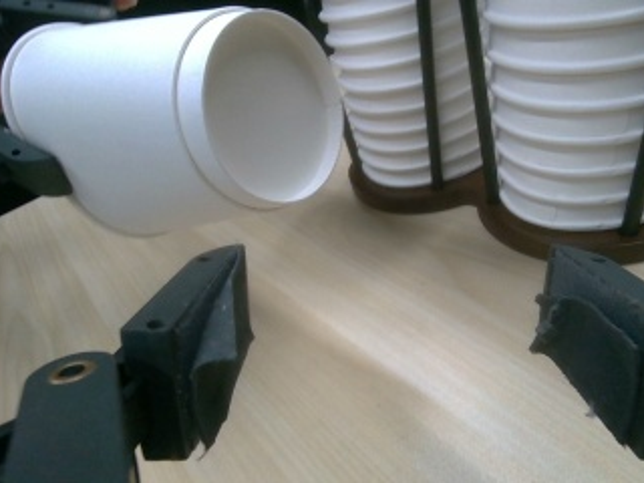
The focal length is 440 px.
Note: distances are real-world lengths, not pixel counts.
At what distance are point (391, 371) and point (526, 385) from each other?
5.1 centimetres

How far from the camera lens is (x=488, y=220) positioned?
0.724 feet

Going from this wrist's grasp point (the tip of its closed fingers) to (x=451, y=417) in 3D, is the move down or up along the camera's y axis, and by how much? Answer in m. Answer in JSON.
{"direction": "down", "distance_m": 0.055}

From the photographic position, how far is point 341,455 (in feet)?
0.503

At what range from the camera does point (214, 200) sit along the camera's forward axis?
0.449 ft

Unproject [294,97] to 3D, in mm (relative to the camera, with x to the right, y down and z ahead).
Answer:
(-8, -46, 141)

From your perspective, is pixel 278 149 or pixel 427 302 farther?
pixel 427 302

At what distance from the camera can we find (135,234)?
0.606 ft

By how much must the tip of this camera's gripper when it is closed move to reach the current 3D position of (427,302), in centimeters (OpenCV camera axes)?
(3.1, 2.2, 8.7)

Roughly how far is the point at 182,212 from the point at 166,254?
16.8cm

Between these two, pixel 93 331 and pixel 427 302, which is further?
pixel 93 331

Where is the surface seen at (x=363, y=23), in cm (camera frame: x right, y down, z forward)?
(2.0, -10.5, 20.9)

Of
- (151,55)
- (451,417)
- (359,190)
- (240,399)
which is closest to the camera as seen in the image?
(151,55)

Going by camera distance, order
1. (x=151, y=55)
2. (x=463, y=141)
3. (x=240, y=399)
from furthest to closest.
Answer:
(x=463, y=141), (x=240, y=399), (x=151, y=55)

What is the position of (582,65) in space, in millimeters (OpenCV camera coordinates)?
(90, -61, 143)

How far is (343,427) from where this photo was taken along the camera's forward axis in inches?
6.37

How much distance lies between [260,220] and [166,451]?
24.6 cm

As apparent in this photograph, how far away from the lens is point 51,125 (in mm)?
162

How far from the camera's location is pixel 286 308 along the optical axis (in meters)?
0.225

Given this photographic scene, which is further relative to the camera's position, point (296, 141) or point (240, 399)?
point (240, 399)

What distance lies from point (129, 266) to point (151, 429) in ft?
0.883

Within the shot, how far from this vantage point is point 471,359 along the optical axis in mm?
167

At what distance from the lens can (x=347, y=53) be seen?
22.7 cm

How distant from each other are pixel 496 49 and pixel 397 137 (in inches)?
3.04

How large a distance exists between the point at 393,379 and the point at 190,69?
130mm

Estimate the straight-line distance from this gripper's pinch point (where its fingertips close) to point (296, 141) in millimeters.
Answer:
56

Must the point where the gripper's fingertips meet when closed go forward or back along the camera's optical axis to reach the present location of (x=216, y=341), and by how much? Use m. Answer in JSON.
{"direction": "back", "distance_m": 0.041}
